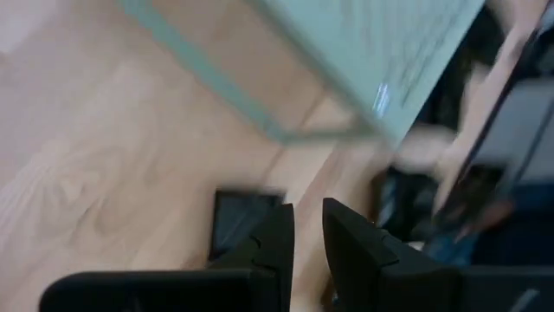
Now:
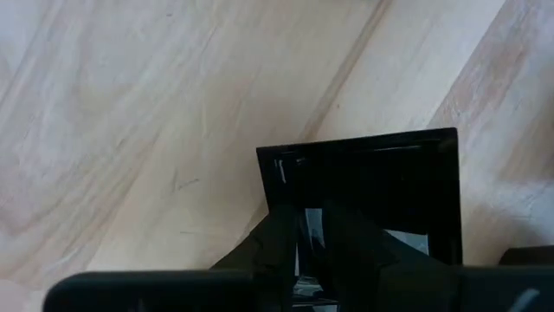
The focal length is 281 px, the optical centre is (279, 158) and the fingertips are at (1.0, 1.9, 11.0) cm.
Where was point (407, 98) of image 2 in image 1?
[291, 186]
